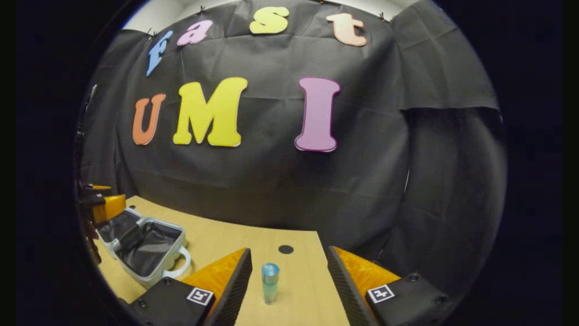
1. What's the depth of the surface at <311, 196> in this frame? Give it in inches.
30.2
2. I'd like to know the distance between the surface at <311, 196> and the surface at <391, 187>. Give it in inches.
15.9
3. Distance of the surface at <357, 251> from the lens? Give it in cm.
83.8
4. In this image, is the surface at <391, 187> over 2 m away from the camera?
No
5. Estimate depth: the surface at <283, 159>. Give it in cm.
73.2
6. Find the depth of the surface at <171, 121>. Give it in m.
0.749
